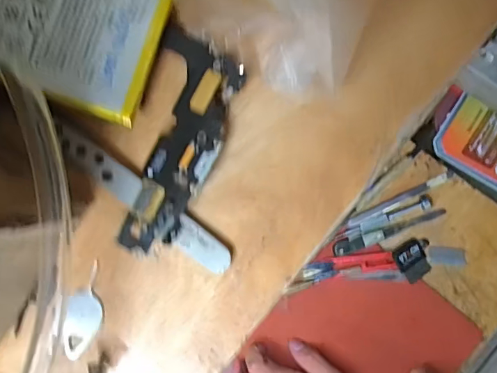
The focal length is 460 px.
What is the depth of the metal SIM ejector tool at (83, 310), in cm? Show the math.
Opposite edges: (94, 261), (78, 358)
True size across the line of sight: about 3.3 cm
Size in pixels = sqrt((94 - 78)^2 + (358 - 261)^2) = 98 px
Depth = focal length * true size / size in pixels = 460 * 3.3 / 98 = 15.5 cm
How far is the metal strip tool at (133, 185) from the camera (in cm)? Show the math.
Opposite edges: (57, 134), (228, 267)
True size across the line of sight: about 7.0 cm
Size in pixels = sqrt((228 - 57)^2 + (267 - 134)^2) = 217 px
Depth = focal length * true size / size in pixels = 460 * 7.0 / 217 = 14.8 cm
